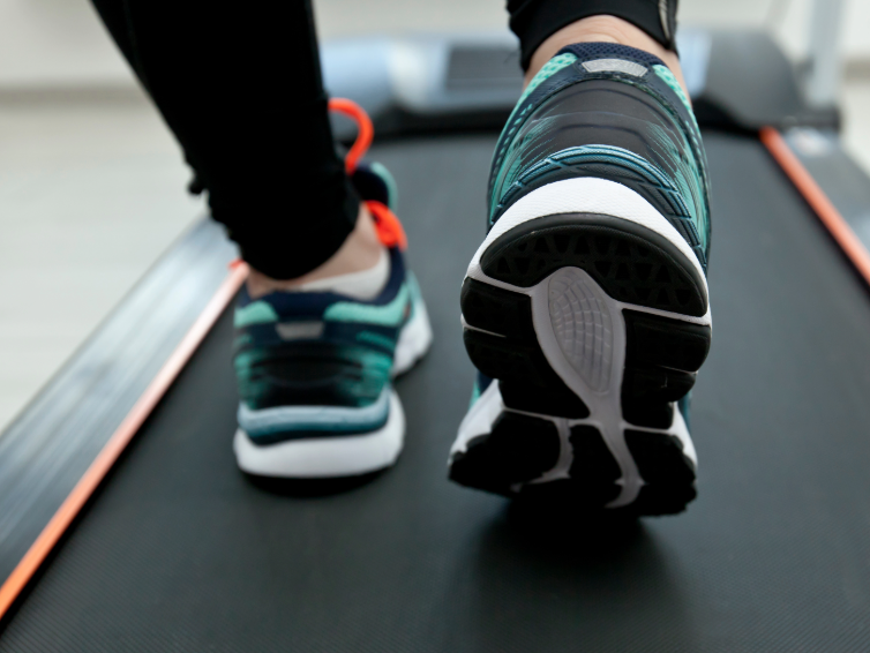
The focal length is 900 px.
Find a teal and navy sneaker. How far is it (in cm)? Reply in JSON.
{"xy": [591, 291], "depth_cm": 34.2}
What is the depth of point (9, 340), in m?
0.882
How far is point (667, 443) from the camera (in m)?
0.402
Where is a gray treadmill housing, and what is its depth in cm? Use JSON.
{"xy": [494, 81], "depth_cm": 109.9}
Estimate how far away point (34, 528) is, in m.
0.514
